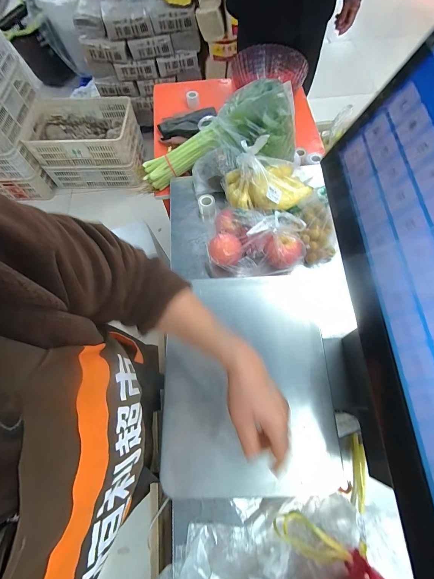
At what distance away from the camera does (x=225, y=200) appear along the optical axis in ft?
2.380

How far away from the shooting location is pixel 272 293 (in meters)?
0.528

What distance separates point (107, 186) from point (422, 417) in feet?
7.530

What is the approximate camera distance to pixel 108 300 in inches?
11.01

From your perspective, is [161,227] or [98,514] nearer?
[98,514]

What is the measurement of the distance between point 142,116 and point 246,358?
2.381 meters

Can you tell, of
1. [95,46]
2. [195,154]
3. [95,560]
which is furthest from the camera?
[95,46]

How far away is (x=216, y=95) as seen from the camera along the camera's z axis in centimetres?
110.5

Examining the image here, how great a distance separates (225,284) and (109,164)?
5.745 ft

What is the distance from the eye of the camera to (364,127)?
0.238 meters

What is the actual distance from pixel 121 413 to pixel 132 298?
13.3cm

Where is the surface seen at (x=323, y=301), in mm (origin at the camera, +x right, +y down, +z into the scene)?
(304, 38, 712)

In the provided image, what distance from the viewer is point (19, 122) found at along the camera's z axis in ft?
6.144

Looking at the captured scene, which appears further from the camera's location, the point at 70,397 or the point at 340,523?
the point at 340,523

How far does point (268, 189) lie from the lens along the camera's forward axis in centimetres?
58.6

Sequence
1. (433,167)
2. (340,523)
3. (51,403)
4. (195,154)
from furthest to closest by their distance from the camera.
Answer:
(195,154), (340,523), (51,403), (433,167)

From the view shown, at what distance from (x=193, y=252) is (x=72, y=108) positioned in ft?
6.486

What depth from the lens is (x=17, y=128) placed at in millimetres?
1850

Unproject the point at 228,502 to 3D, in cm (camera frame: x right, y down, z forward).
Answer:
(2.1, 38.0, 43.3)

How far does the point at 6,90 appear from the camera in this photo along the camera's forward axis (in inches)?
69.81

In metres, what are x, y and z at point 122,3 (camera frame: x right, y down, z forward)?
(-0.542, -1.655, 1.679)

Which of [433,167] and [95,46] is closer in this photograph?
[433,167]

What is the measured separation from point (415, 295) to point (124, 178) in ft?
7.019
